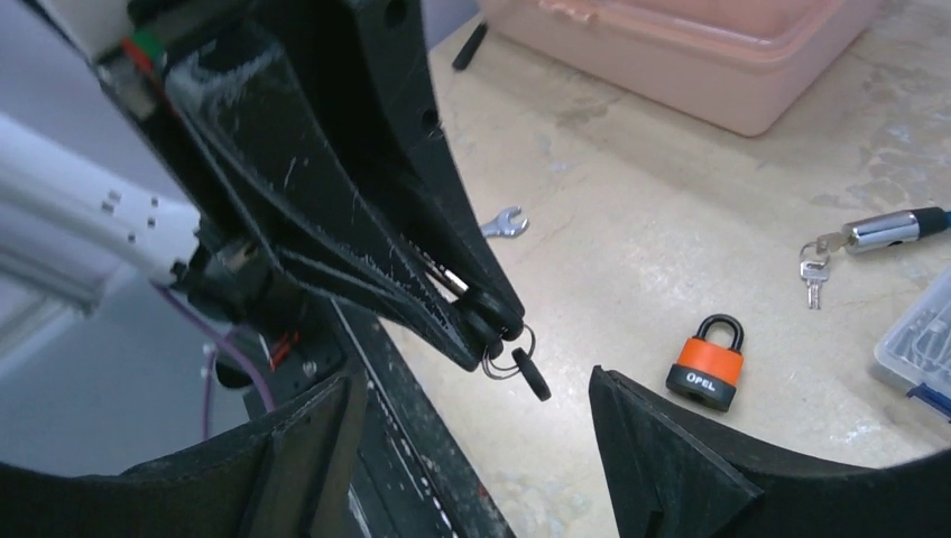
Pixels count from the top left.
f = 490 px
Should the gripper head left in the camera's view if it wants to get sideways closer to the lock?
no
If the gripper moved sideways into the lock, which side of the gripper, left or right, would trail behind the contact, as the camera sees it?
left
